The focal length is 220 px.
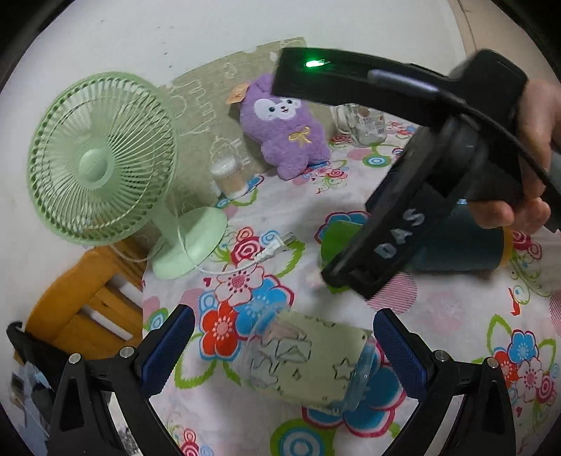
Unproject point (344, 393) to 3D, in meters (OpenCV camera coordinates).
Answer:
(0.034, 0.082, 0.094)

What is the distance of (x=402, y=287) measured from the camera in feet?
0.591

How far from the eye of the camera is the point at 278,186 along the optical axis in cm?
40.3

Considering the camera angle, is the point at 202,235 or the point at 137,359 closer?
the point at 137,359

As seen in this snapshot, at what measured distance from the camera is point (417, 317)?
0.155 m

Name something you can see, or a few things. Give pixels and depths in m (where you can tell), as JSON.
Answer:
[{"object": "green desk fan", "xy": [105, 165], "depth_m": 0.158}, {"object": "glass jar", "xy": [365, 125]}, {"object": "pale green paper sleeve", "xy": [309, 365], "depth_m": 0.107}, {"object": "green cup", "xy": [338, 240], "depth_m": 0.192}, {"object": "wooden chair", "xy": [88, 309]}]

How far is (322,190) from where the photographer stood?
340mm

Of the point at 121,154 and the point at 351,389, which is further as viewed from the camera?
the point at 121,154

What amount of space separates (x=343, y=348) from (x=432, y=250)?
4.58 inches

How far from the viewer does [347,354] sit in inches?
4.17

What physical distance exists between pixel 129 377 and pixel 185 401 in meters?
0.176

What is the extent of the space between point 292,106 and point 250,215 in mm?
223

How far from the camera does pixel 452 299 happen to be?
0.148 m

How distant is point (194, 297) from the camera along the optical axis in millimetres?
272

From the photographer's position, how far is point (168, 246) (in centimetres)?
35.2

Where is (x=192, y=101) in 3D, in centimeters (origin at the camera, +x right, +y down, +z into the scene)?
(-17.8, -28.2, 33.1)

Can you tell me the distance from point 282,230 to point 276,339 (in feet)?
0.654

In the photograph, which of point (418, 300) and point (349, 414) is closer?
point (349, 414)
